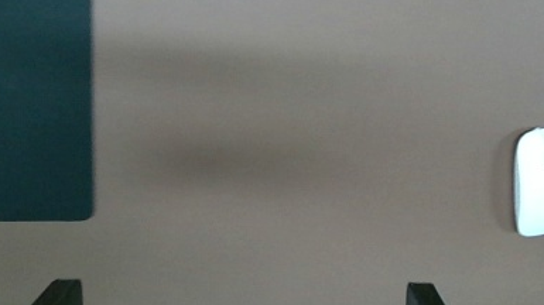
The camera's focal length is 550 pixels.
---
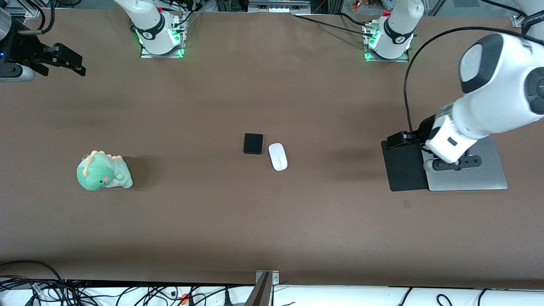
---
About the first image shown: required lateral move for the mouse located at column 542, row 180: right
